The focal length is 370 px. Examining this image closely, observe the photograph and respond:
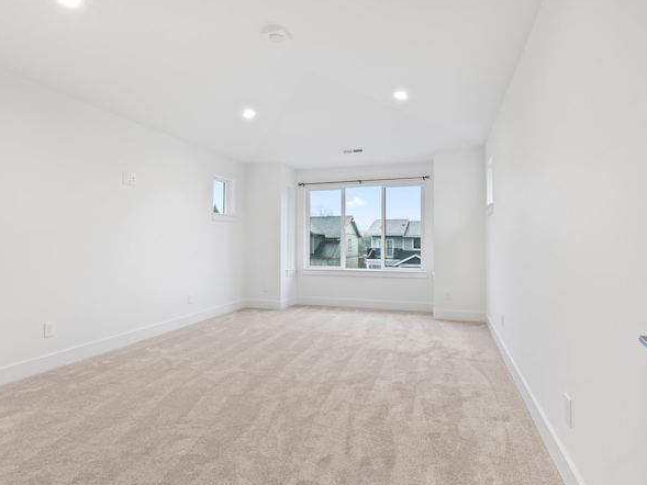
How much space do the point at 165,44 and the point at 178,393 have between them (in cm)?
246

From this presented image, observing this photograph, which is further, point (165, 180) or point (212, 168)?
point (212, 168)

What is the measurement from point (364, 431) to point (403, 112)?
3103mm

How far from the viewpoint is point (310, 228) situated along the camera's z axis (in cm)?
656

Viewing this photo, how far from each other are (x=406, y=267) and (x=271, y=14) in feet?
14.6

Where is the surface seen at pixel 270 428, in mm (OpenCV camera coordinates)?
(-300, 1056, 2094)

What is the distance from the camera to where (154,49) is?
2668mm

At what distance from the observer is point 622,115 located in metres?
1.14

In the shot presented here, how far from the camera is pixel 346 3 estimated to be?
2169 mm

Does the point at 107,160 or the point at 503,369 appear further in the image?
the point at 107,160

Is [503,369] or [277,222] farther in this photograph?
[277,222]

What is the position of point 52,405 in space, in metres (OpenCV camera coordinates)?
(-1.77, 1.06, 2.39)

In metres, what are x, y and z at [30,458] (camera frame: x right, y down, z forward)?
(-1.44, 1.06, 1.80)

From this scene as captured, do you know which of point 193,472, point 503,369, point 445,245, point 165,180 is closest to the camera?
point 193,472

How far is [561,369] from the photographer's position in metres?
1.73

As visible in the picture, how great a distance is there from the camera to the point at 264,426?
2.12 m

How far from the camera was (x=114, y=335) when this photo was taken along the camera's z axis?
12.1 feet

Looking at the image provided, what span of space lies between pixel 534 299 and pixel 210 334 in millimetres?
3346

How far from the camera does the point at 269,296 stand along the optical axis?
5912mm

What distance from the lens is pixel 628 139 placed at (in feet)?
3.60

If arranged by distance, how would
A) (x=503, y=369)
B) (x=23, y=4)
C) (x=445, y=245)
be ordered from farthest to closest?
(x=445, y=245) > (x=503, y=369) > (x=23, y=4)

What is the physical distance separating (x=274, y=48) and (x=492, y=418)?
2910 millimetres

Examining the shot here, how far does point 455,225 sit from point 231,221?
10.8 feet
